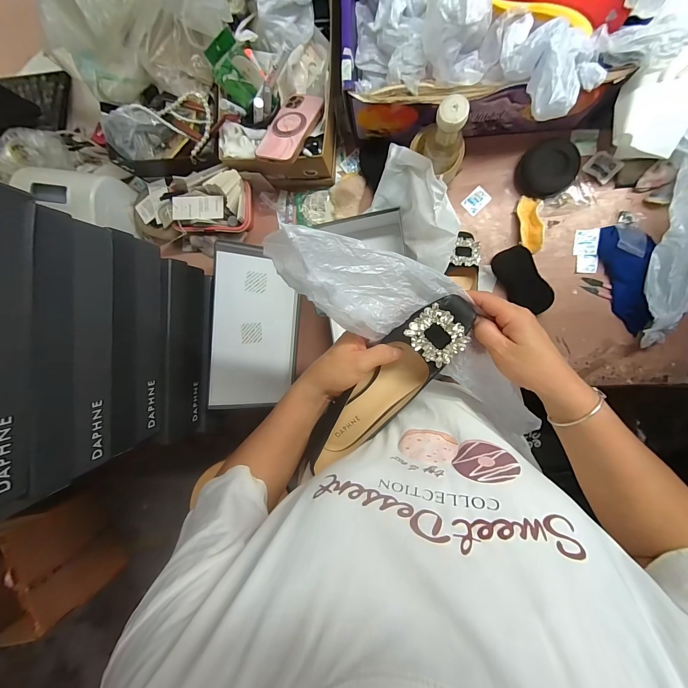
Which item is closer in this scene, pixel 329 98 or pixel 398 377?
pixel 398 377

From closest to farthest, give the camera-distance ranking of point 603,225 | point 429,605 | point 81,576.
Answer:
point 429,605 < point 603,225 < point 81,576

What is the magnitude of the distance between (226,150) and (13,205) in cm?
34.6

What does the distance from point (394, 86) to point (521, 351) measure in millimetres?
419

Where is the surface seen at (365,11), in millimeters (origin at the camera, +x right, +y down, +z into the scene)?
(34, -519, 492)

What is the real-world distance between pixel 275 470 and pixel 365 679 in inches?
9.19

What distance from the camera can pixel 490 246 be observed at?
0.591 m

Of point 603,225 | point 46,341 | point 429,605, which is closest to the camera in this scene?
point 429,605

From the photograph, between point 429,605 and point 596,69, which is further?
point 596,69

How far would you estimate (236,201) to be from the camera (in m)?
0.571

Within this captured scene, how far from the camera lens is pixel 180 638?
195 mm

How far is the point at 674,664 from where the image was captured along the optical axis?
6.56 inches

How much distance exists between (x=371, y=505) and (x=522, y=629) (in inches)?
4.32

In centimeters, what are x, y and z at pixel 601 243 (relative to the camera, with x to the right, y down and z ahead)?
(45.4, -17.7, 55.5)

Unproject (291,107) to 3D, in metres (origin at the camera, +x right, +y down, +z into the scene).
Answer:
(-0.090, -0.408, 0.542)

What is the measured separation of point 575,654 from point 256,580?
18.9 centimetres

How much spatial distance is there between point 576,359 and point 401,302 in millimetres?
450

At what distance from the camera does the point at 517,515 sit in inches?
9.00

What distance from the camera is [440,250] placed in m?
0.538

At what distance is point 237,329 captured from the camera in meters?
0.600

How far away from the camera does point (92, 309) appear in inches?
14.58

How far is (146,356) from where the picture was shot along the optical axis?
0.468 metres

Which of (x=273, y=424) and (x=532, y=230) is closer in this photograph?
(x=273, y=424)
